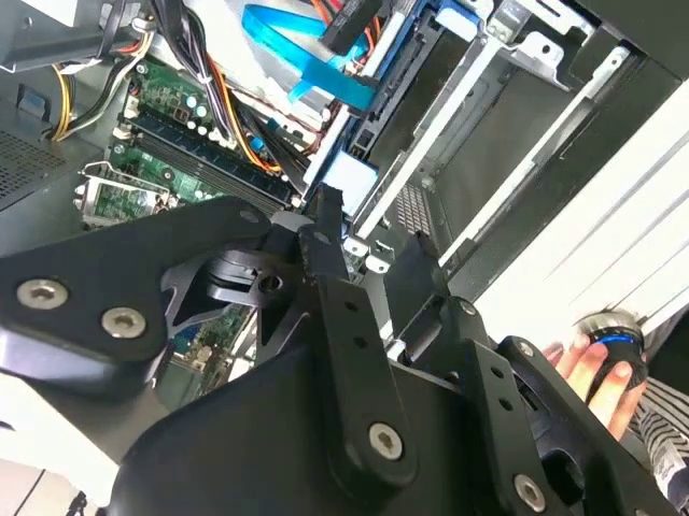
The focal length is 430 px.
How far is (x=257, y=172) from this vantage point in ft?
1.13

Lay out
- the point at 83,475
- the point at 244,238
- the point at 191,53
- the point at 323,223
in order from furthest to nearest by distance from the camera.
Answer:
the point at 191,53
the point at 323,223
the point at 244,238
the point at 83,475

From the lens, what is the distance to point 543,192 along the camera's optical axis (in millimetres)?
184

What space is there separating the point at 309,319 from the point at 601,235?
0.38 meters

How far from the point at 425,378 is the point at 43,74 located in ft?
1.28

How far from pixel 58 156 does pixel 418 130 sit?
291mm

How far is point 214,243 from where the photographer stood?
0.10 meters

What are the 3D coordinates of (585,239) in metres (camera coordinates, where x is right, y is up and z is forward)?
(0.221, 0.014, 0.387)

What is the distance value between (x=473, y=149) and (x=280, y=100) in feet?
0.47

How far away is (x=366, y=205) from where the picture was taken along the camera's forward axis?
216 mm

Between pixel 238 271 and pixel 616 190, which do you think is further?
pixel 616 190

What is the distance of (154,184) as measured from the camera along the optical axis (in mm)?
360

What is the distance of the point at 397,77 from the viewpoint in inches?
7.27

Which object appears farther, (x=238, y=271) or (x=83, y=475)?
(x=238, y=271)

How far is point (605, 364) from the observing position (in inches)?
15.75

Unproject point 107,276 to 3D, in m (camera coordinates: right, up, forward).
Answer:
(-0.042, -0.004, 0.075)

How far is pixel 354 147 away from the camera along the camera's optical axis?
202 millimetres

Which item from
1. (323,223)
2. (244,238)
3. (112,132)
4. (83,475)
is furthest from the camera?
(112,132)

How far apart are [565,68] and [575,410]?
133mm

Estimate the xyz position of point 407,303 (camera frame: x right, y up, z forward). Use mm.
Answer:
(21, -16, 139)

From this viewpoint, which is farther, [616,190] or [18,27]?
[616,190]

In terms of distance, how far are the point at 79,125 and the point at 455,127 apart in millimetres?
299

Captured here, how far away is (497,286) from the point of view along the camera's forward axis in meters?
0.42
